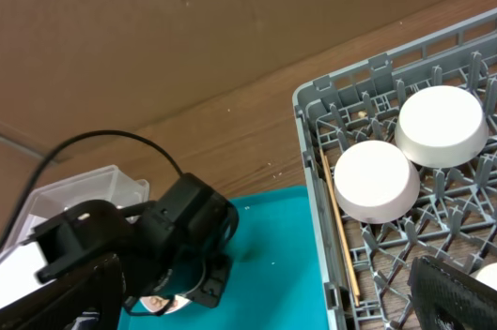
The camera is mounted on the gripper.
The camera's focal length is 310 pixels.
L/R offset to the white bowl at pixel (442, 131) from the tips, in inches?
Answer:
right 9 in
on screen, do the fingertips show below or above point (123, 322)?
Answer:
above
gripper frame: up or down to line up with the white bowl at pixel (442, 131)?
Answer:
down
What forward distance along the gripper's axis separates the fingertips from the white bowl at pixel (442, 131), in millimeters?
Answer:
300 mm
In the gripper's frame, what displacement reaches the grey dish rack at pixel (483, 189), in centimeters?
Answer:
right 29 cm, down 13 cm and forward 28 cm
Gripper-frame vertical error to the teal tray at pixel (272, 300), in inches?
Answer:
down 13 in
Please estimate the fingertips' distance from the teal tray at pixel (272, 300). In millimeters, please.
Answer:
421 mm
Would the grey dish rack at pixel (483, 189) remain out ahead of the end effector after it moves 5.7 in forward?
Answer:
yes
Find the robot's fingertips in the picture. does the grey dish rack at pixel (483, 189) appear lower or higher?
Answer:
higher
